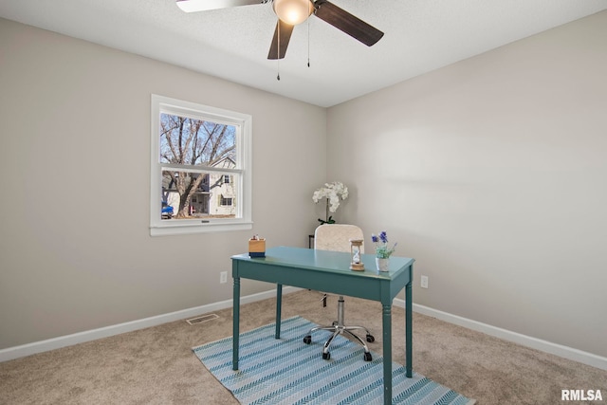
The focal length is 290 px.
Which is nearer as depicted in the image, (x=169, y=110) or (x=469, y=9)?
(x=469, y=9)

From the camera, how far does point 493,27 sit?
7.55ft

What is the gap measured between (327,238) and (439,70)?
6.79 feet

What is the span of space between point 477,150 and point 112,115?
3331 mm

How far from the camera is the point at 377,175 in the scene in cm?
362

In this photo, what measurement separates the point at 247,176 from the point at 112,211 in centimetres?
139

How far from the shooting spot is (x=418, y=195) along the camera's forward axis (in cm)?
320

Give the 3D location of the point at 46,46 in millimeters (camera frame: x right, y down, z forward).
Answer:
(-2036, -1234, 2336)

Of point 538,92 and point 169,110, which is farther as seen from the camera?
point 169,110

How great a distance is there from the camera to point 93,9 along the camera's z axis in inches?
82.9

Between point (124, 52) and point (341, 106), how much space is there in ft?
8.47

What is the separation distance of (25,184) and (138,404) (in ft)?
6.05

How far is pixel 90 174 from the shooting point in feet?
8.24

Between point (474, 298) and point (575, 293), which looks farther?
point (474, 298)

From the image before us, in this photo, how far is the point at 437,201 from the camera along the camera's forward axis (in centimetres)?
303

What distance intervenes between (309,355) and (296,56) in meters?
2.59

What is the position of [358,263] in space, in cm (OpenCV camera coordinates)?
(33, 36, 173)

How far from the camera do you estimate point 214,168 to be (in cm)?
325

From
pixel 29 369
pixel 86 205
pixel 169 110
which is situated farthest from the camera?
pixel 169 110

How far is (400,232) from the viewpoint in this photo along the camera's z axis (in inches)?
132

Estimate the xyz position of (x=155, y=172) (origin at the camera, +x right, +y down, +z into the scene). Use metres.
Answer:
(-1.43, -0.29, 2.85)

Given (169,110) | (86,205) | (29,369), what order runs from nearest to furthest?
(29,369) → (86,205) → (169,110)

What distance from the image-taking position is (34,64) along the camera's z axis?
2.29 metres
